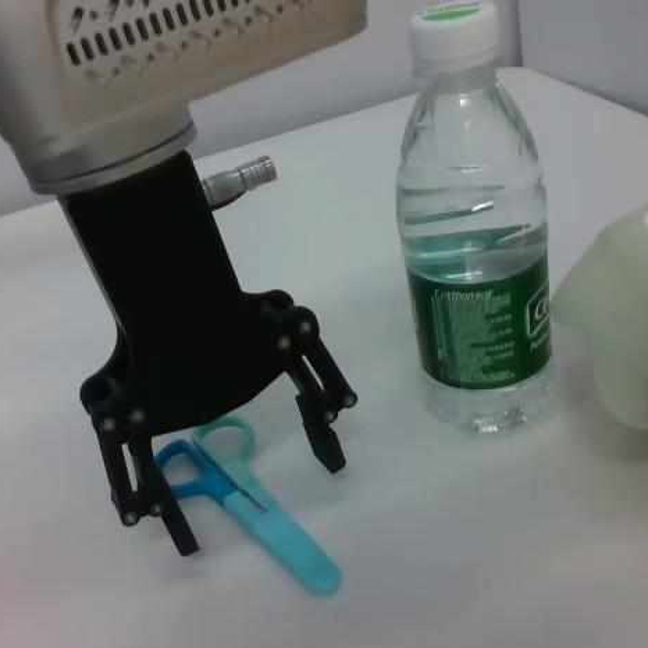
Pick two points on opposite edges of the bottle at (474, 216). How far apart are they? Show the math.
Real size ~ 5.7 cm
Opposite edges: (398, 222), (545, 212)
Apparent size = sqrt((545 - 398)**2 + (222 - 212)**2) = 147 px
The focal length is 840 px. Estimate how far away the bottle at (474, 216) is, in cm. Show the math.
Depth = focal length * real size / apparent size = 840 * 5.7 / 147 = 32.6 cm
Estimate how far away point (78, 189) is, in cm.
24.6
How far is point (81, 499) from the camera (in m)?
0.391
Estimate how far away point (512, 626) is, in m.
0.294
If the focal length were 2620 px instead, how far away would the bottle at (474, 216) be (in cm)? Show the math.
Depth = focal length * real size / apparent size = 2620 * 5.7 / 147 = 101.6 cm
